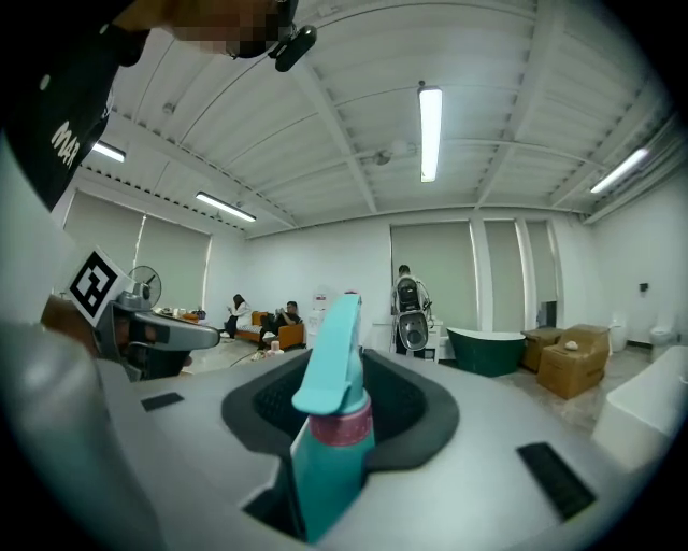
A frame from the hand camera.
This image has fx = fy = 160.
**Question:** Estimate depth: point (x=299, y=252).
Options: 6.6 feet | 3.6 feet | 12.1 feet | 1.9 feet
**Answer:** 12.1 feet

**Question:** For point (x=464, y=310) and point (x=366, y=145), which is farther from the camera?
Options: point (x=366, y=145) | point (x=464, y=310)
**Answer:** point (x=464, y=310)

**Question:** Let me know the depth of point (x=489, y=341).
Options: 5.2 feet | 42.8 feet | 21.2 feet | 10.5 feet
**Answer:** 5.2 feet

**Question:** Point (x=387, y=131) further away than point (x=475, y=202)?
Options: No | Yes
**Answer:** No

**Question:** Depth estimate for point (x=277, y=160), please.
Options: 6.2 feet | 11.4 feet | 21.0 feet
**Answer:** 6.2 feet

